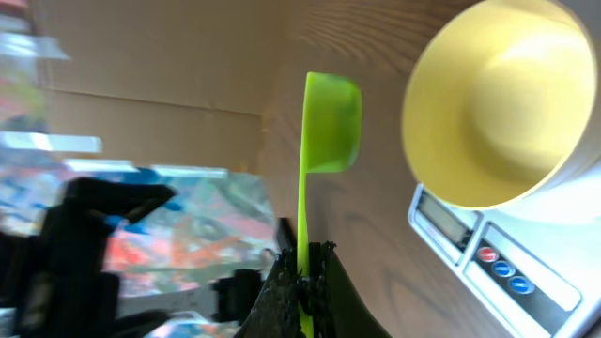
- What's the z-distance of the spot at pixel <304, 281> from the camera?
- That's 3.1 inches.
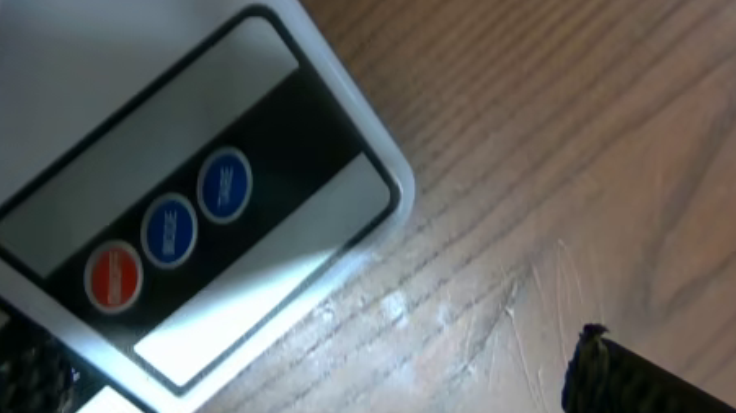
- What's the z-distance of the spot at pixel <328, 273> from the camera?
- That's 4.8 inches.
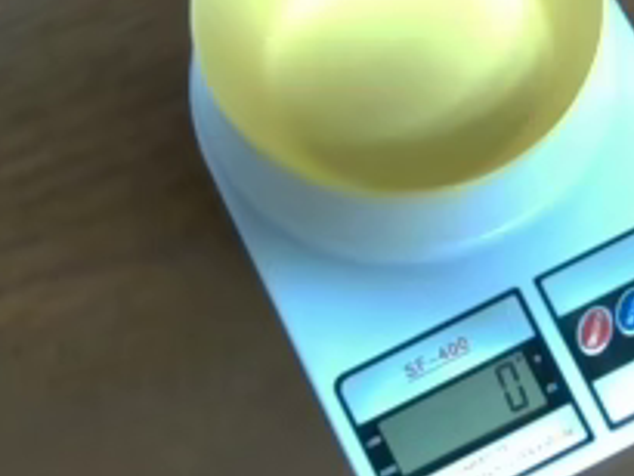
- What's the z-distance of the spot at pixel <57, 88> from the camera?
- That's 15.5 inches.
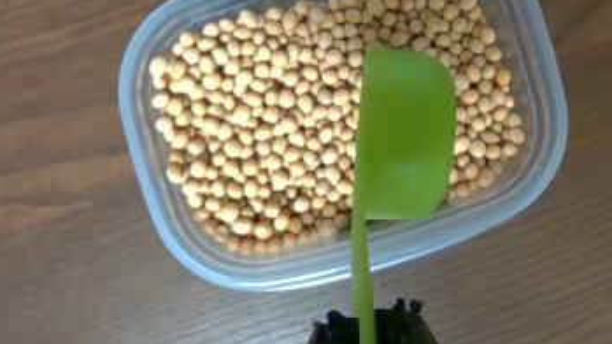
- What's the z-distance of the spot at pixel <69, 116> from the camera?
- That's 11.5 inches.
